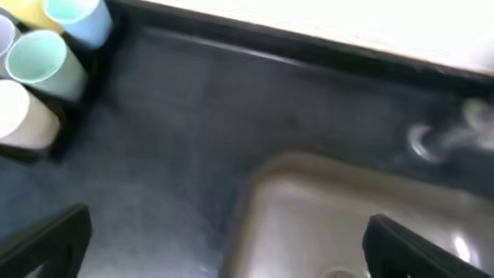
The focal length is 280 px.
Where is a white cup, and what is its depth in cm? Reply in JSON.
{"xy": [8, 119], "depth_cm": 33.2}
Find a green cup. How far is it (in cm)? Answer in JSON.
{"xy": [42, 64], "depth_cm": 37.6}
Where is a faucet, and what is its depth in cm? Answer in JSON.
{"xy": [475, 130], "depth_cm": 32.9}
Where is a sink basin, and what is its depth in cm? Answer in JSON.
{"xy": [316, 197], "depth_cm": 37.3}
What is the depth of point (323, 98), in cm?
41.9
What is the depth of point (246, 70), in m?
0.44
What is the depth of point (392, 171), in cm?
37.8
